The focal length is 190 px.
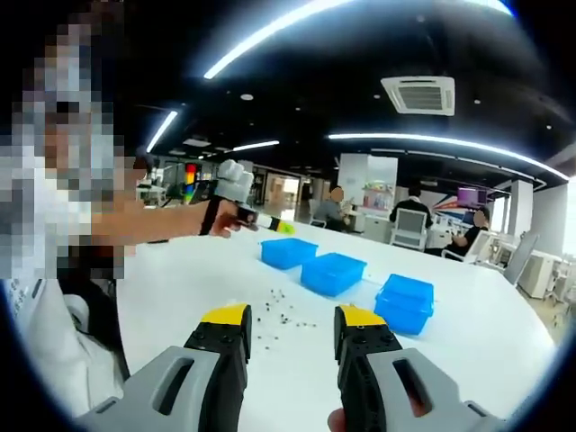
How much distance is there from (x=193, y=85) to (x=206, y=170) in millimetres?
2909

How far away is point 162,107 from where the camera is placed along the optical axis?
2874 mm

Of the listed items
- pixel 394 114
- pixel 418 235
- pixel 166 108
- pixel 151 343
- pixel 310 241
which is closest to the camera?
pixel 151 343

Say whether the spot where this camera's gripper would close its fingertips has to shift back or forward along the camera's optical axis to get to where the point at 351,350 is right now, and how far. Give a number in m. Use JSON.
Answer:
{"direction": "back", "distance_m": 0.068}

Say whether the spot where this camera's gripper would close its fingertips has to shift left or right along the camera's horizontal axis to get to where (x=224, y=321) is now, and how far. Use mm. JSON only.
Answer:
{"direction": "left", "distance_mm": 46}

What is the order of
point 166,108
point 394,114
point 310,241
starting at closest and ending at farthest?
point 310,241 < point 394,114 < point 166,108

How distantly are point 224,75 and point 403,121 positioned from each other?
9.776ft

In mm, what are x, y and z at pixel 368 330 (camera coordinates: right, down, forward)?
(36, 53, 72)

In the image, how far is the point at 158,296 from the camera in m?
0.283

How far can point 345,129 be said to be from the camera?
11.697ft

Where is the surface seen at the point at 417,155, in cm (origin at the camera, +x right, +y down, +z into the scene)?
(321.4, -160.7, 395.5)

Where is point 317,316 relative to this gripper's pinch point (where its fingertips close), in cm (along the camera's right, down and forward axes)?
(3.6, 13.3, 19.9)

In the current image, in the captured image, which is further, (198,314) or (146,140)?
(146,140)

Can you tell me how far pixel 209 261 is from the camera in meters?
0.511

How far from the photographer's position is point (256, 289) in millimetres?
403

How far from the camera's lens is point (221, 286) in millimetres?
388

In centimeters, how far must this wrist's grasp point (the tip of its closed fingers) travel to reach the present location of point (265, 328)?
20.2

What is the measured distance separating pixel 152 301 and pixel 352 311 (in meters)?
0.359

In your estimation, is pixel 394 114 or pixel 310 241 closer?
pixel 310 241

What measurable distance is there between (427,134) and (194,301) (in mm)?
3986

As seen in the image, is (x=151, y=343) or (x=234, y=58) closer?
(x=151, y=343)

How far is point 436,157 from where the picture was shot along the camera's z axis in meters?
3.600

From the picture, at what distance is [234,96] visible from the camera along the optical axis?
2773mm

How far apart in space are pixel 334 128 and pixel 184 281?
400.2 centimetres

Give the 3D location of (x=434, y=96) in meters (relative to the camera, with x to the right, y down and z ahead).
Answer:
(1.713, -1.460, 1.458)

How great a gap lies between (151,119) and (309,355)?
5216mm

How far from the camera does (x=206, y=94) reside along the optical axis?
2630 millimetres
